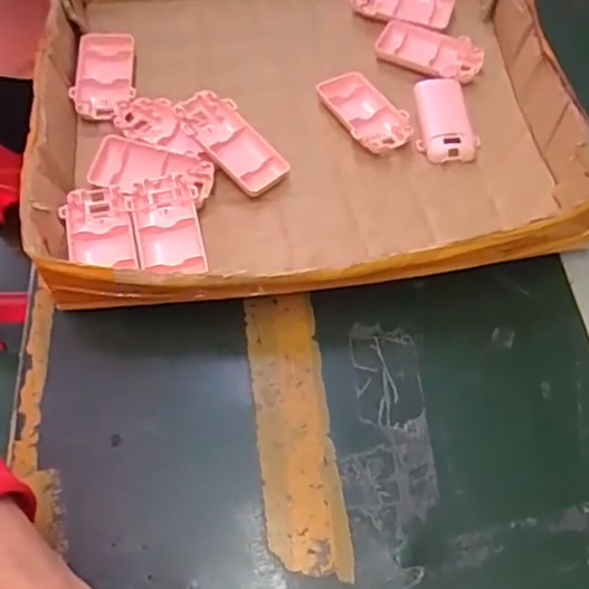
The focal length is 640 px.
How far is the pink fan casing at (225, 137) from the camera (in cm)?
50.1
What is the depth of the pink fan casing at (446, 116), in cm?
54.5
